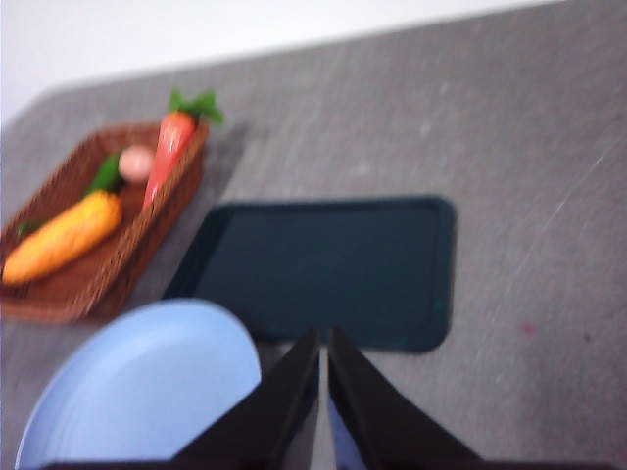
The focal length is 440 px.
Q: Find the displacement vector from the gripper fingertips to the carrot, in cm, with components along the camera axes, x right, y down, z forward.
A: (-16.9, -12.7, 37.7)
